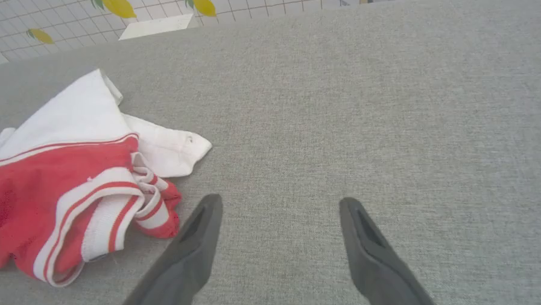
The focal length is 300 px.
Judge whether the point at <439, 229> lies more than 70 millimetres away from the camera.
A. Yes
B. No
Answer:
A
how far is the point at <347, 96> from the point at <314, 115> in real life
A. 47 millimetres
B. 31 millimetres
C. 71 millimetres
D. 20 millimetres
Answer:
B
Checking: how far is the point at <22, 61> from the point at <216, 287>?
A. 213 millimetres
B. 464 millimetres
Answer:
B
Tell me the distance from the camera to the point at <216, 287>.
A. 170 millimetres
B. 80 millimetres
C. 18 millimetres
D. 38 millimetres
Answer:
A
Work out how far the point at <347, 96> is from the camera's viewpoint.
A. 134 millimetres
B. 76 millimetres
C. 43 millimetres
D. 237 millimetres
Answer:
D
